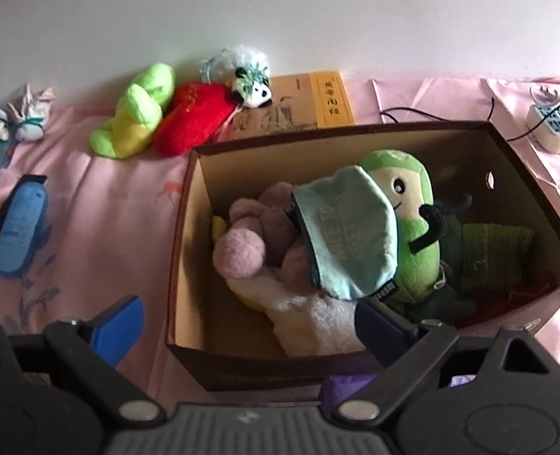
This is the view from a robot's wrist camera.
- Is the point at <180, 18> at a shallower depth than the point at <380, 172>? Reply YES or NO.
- NO
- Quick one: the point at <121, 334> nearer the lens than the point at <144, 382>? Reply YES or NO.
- YES
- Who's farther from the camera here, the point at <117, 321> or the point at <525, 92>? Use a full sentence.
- Looking at the point at <117, 321> and the point at <525, 92>, the one further back is the point at <525, 92>.
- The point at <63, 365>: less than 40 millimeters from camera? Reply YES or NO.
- NO
